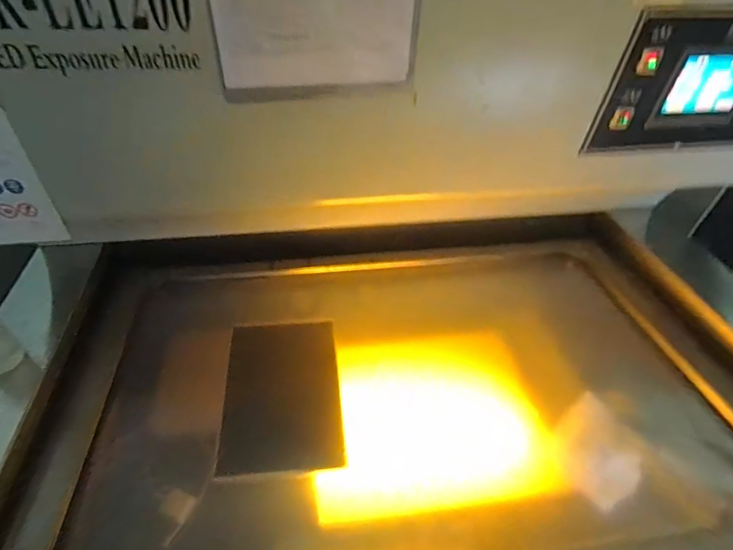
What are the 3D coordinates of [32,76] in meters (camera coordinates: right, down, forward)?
(-0.486, -0.288, 0.569)

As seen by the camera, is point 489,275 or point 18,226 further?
point 489,275

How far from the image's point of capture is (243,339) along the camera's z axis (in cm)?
90.7

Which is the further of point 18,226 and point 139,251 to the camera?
point 139,251

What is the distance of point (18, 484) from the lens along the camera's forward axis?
616mm

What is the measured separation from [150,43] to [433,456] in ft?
3.583

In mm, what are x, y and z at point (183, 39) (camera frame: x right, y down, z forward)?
(-263, -336, 574)

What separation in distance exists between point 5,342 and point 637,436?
1.297m

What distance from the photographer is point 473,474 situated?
108.2cm

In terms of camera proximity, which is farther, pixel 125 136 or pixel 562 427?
pixel 562 427

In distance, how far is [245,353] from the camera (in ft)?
2.964

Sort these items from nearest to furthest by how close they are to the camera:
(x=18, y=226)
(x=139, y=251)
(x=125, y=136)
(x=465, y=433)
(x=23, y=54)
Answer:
1. (x=23, y=54)
2. (x=18, y=226)
3. (x=125, y=136)
4. (x=139, y=251)
5. (x=465, y=433)

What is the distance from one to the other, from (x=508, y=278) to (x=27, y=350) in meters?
1.112

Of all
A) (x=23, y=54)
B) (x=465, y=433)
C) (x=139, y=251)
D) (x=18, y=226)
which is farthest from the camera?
(x=465, y=433)

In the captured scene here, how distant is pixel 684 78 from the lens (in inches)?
30.31

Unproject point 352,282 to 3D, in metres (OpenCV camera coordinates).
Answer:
(-0.041, 0.022, 1.147)

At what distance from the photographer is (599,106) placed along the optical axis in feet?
2.560

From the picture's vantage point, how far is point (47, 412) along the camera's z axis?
27.25 inches

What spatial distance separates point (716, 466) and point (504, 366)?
0.441 metres

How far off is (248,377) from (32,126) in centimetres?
59.5

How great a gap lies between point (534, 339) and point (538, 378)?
0.330ft

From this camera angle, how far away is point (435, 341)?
117.4 centimetres

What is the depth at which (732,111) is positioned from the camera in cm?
84.0
